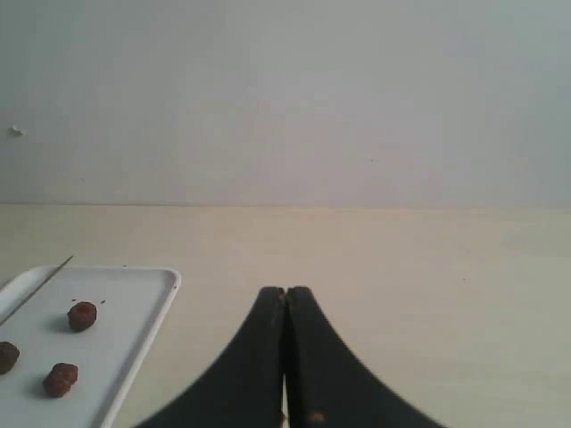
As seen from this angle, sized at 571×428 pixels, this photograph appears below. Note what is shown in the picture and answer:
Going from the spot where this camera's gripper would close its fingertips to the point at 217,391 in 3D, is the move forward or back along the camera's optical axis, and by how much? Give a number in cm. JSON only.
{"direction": "back", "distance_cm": 5.0}

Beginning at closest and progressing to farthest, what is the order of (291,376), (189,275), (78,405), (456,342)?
1. (291,376)
2. (78,405)
3. (456,342)
4. (189,275)

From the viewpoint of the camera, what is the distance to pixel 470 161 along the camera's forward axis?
636 millimetres

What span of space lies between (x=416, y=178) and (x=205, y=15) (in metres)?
0.373

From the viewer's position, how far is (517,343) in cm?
41.9

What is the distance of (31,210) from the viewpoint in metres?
0.688

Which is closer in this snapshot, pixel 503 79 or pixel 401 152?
pixel 503 79

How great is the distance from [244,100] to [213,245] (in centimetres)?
20.7

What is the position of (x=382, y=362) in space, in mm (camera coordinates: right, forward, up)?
(88, 397, -149)

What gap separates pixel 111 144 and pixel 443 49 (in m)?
0.489

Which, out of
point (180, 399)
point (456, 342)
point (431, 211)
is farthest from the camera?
point (431, 211)

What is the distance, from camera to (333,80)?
1.954ft

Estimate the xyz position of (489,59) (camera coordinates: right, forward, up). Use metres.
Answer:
(0.262, 0.566, 0.175)

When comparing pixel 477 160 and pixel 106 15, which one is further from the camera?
pixel 477 160

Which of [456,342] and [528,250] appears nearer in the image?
[456,342]

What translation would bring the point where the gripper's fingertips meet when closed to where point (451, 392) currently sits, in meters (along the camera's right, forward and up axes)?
(0.138, 0.247, -0.130)

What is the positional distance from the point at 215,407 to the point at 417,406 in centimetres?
34.1

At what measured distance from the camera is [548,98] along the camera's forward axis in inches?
22.96

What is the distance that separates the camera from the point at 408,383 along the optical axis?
14.78 inches

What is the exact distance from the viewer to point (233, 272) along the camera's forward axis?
1.748 feet

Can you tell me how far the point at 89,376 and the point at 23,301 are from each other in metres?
0.150

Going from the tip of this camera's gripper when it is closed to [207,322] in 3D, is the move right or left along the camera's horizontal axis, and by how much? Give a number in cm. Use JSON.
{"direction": "left", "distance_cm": 7.8}

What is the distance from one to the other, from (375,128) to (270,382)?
22.86 inches

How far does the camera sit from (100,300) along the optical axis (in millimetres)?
477

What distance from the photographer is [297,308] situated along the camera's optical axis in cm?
10.1

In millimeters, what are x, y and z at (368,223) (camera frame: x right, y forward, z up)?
(124, 648, -40)

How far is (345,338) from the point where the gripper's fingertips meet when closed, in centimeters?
32.8
